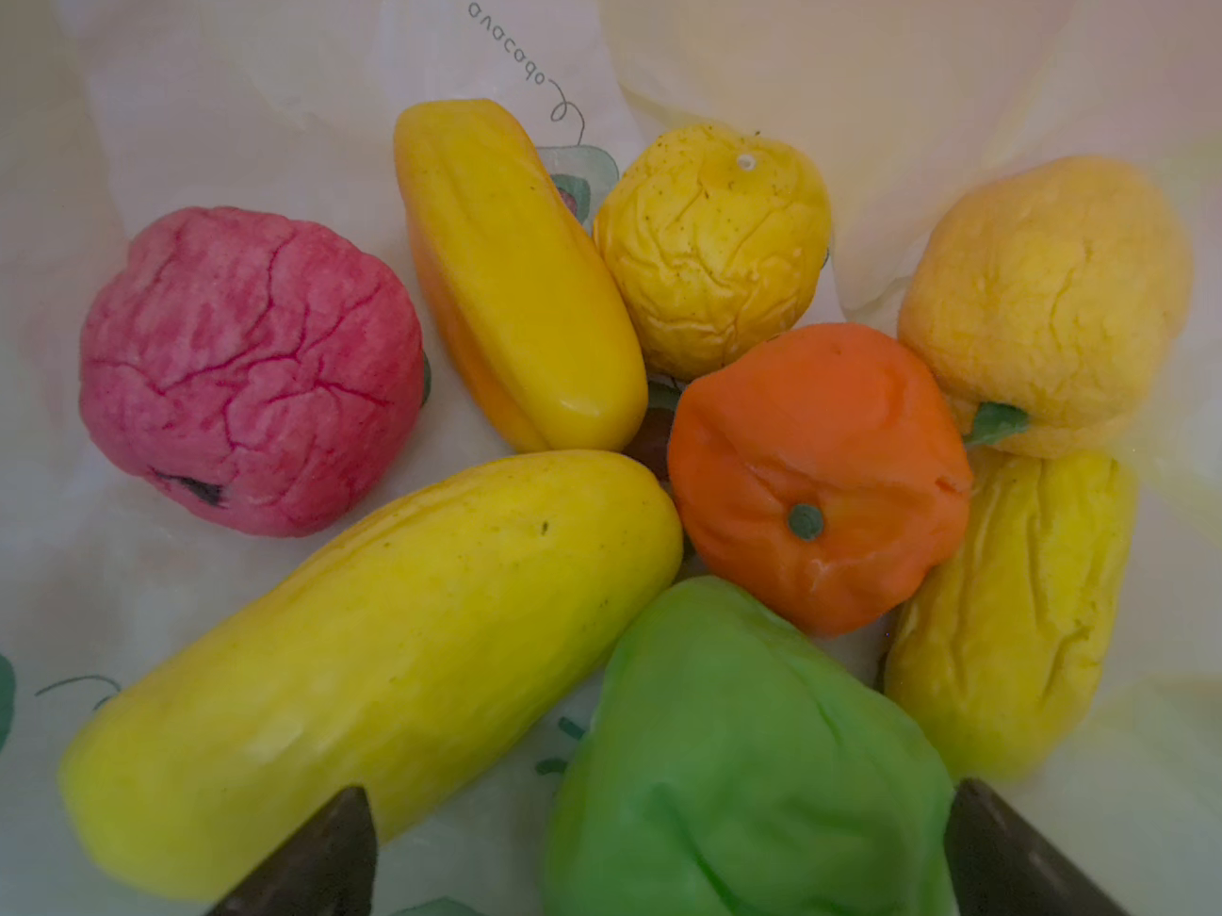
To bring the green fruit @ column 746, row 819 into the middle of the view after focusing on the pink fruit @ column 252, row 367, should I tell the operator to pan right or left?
right
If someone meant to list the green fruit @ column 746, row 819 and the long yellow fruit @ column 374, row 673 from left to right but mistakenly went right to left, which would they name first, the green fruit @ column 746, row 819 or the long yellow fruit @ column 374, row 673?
the green fruit
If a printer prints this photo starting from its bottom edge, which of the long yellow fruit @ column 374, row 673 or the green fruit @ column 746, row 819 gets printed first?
the green fruit
